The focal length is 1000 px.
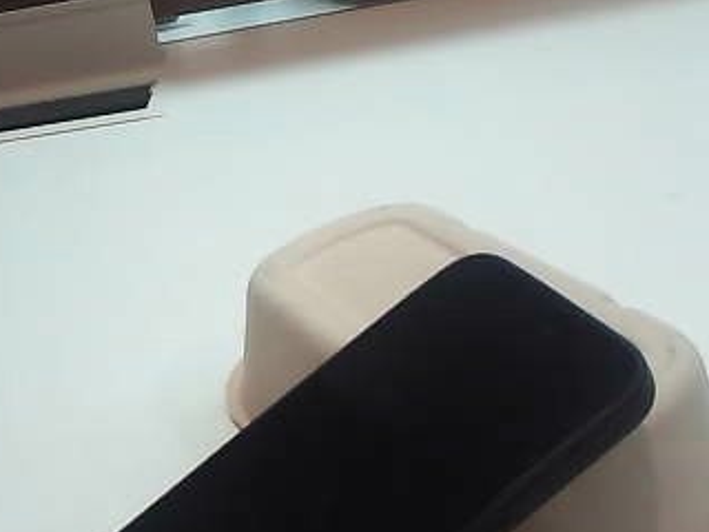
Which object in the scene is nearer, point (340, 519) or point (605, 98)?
point (340, 519)

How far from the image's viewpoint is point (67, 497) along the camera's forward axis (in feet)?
1.115

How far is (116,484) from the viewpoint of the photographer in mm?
342

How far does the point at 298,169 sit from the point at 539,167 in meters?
0.129

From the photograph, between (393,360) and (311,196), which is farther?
(311,196)

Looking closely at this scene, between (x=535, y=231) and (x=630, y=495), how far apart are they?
206 mm

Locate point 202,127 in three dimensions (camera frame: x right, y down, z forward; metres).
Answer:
(-0.094, -0.086, 0.620)

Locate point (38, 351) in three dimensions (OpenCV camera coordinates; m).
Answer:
(-0.136, 0.037, 0.425)

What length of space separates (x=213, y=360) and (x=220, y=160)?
0.653ft

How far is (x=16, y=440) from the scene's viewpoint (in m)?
0.372

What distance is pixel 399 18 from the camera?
741mm

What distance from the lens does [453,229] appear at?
354 mm

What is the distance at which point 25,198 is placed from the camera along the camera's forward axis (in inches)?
22.48

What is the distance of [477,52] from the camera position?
0.655m

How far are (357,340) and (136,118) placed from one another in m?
0.417

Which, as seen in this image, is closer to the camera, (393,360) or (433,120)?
(393,360)

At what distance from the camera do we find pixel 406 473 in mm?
243
